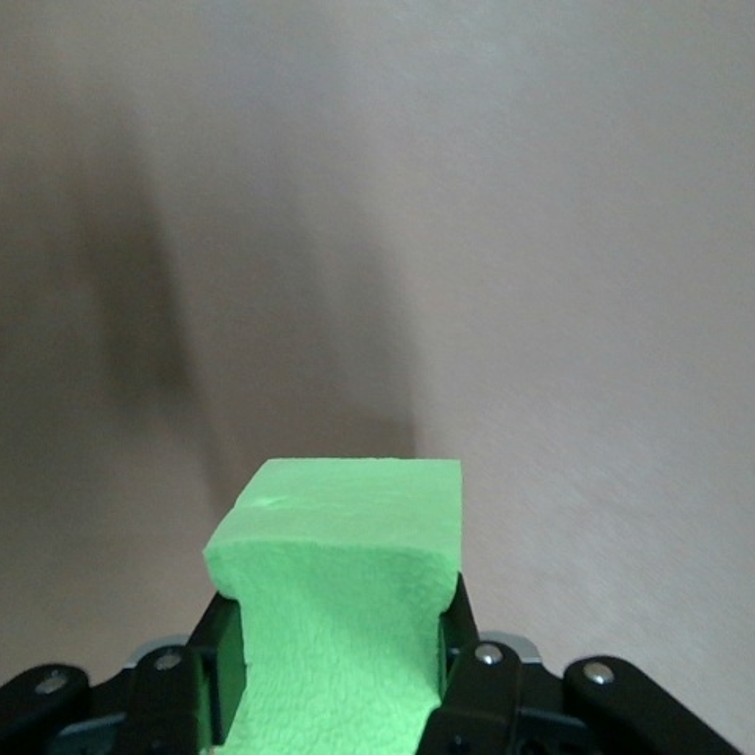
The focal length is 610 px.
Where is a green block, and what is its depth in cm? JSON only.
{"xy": [337, 551], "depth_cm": 13.4}
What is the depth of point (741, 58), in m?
0.219
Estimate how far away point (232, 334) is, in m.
0.234
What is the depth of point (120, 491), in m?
0.238
